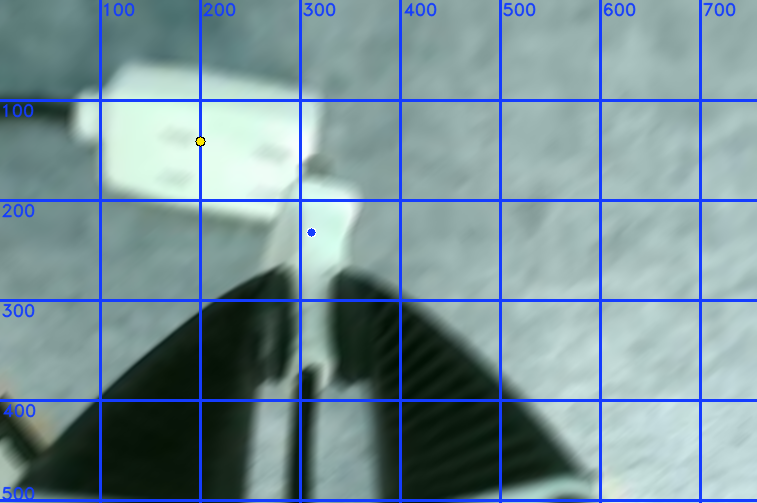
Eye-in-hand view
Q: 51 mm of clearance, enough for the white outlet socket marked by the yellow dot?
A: Yes
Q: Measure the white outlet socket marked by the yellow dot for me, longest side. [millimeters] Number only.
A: 55
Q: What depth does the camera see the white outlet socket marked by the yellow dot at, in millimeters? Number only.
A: 160
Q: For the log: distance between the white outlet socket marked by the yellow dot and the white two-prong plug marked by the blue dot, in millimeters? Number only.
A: 39
